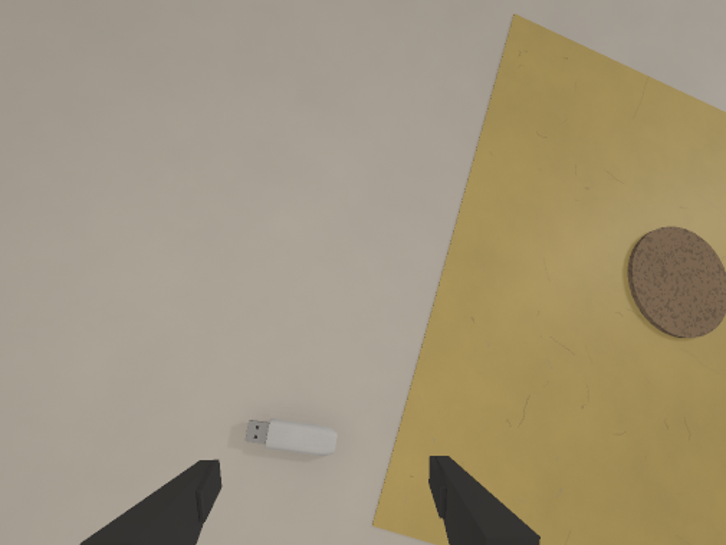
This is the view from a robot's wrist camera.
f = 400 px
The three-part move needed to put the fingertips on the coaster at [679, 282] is 262 millimeters right, 41 millimeters up and 179 millimeters forward.
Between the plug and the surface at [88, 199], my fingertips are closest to the plug.
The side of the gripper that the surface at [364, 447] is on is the right.
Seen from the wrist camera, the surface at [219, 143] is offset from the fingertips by 78 millimeters left.
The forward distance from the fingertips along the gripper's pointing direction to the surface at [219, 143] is 157 millimeters.
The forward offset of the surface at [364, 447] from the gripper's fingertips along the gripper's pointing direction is 99 millimeters.
